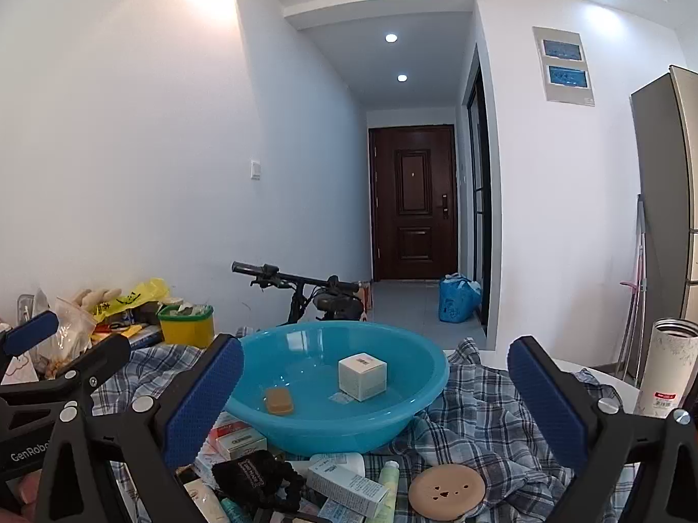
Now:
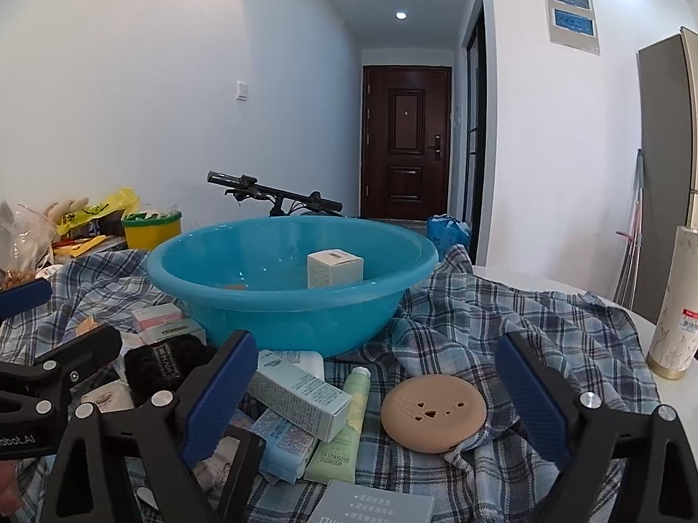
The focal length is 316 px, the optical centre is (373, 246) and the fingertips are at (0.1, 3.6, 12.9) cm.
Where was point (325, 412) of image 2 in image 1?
[372, 501]
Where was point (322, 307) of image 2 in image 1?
[364, 431]
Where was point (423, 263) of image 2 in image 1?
[438, 381]
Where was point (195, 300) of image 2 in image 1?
[262, 426]
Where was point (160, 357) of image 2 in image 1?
[247, 471]
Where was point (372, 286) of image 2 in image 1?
[399, 411]
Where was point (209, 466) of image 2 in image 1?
out of view
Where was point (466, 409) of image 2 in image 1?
[470, 489]
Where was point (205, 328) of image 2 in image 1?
[266, 437]
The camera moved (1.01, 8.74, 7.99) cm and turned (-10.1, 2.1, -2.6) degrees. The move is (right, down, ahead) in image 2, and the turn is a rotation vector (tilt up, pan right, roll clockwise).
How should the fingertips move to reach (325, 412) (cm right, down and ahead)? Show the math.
Same point in image 1: (372, 501)
Lens distortion: noticeable, but triangulation still works here
Without the rotation = (372, 501) rotated by (10.1, -2.1, 2.6) degrees = (352, 420)
Parallax in x = 352 - 325 = 27 px
Pixels from centre = 352 - 373 = -21 px
Depth = (focal length × move right - pixels from centre × move ahead) / parallax = (316 × 1.01 - (-21) × 7.99) / 27 = (319.16 - (-167.79)) / 27 = 486.95 / 27 = 18.0 cm
Right of the camera ≈ -3.0 cm
Down from the camera ≈ 10.6 cm
From the fingertips = (right, down, depth) - fingertips = (-3.0, 10.6, 18.0) - (0.1, 3.6, 12.9) = (-3.1, 7.0, 5.1) cm
Is that point where the fingertips would close? no
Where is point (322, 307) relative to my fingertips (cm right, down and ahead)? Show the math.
Same point in image 1: (364, 431)
Lens distortion: too large to triangulate
Depth by eye ≈ 22.0 cm
Right of the camera = (x - centre x) × depth / focal length = (322 - 373) × 22.0 / 316 = -3.6 cm
Down from the camera = (y - centre y) × depth / focal length = (307 - 246) × 22.0 / 316 = 4.2 cm
From the fingertips = (right, down, depth) - fingertips = (-3.6, 4.2, 22.0) - (0.1, 3.6, 12.9) = (-3.7, 0.6, 9.1) cm
Is that point where the fingertips would close? no
